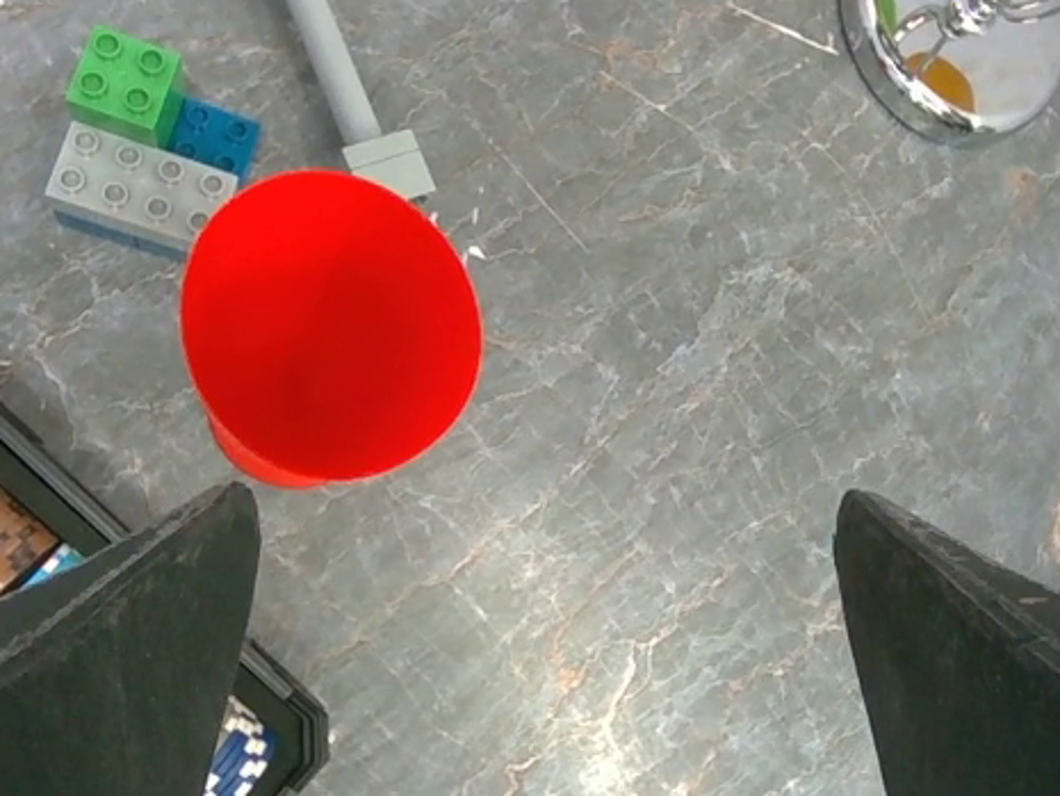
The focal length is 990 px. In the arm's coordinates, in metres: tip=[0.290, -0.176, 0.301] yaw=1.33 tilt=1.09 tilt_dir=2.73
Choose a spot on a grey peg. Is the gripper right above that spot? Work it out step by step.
Grey peg: at (381, 156)
Spot straight below the gripper: (347, 555)
Gap right in the image ≈ 0.004 m
Gap up in the image ≈ 0.166 m
Image right, in the arm's axes = (cos(yaw), sin(yaw)) = (cos(1.33), sin(1.33)) = (0.238, 0.971)
Image up, in the arm's axes = (-sin(yaw), cos(yaw)) = (-0.971, 0.238)
Move = gap right × image right + gap up × image up = 0.004 × (0.238, 0.971) + 0.166 × (-0.971, 0.238) = (-0.160, 0.043) m
New position = tip + move = (0.290, -0.176) + (-0.160, 0.043) = (0.130, -0.133) m
Length of the move = √((-0.160)² + 0.043²) = 0.166 m
Lined up (within 0.02 m)? 0.166 ≥ 0.02, so no
